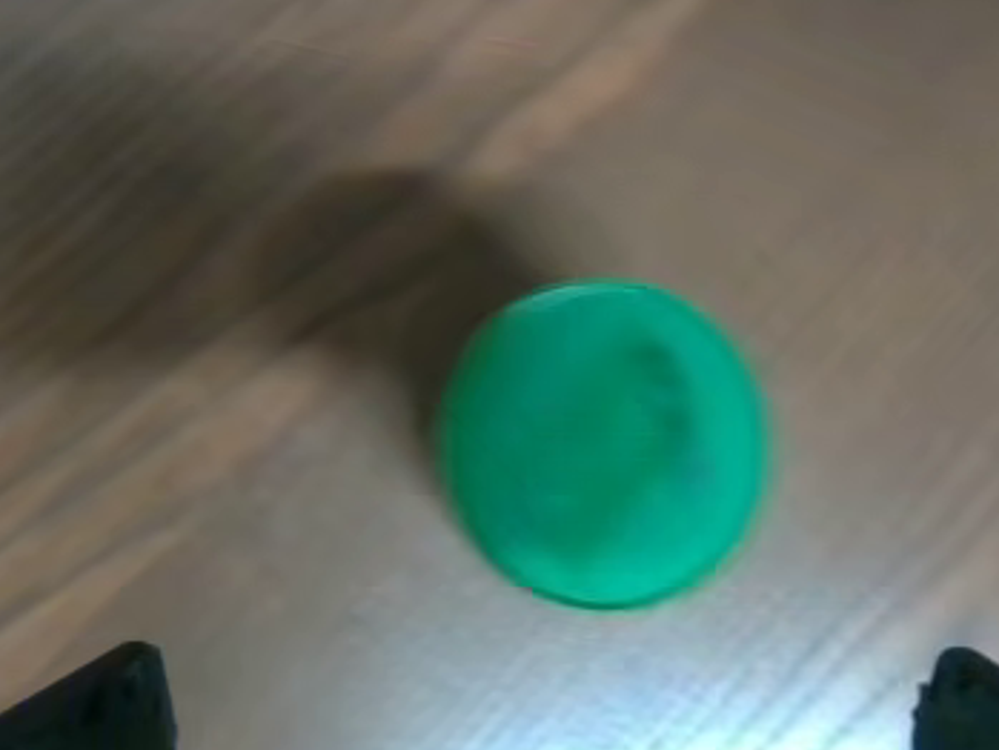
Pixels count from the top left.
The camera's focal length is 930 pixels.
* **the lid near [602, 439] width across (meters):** 0.064
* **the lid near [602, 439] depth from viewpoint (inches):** 6.9
